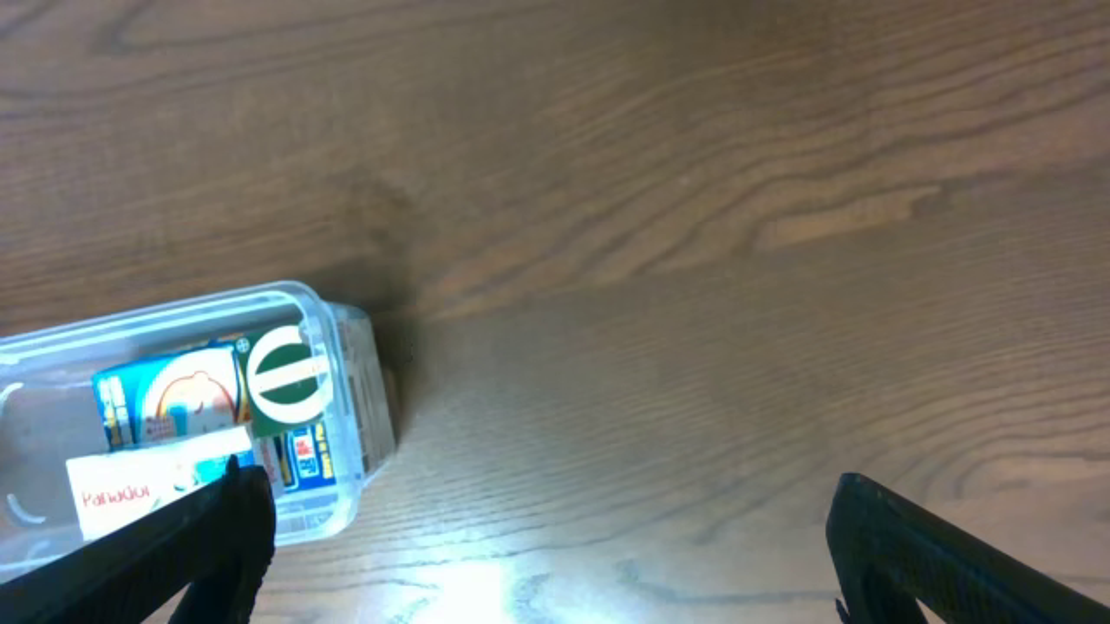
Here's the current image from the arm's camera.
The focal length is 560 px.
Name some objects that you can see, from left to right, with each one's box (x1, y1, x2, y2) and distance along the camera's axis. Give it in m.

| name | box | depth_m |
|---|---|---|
| clear plastic bin | [0, 283, 394, 582] | 0.403 |
| blue snack package | [92, 343, 250, 451] | 0.337 |
| blue snack package | [271, 423, 336, 492] | 0.325 |

